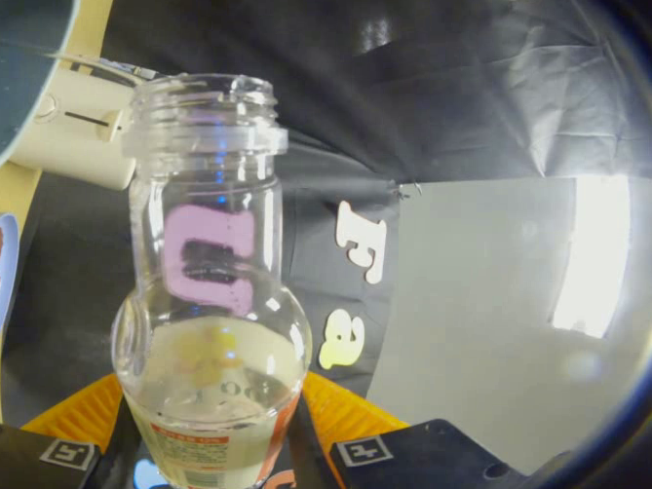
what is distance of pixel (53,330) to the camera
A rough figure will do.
Approx. 49 cm.
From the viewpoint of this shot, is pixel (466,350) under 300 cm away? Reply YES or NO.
YES.
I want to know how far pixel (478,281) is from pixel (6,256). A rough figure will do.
Approx. 183 cm.
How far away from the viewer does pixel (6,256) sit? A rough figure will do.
Approx. 25 cm.
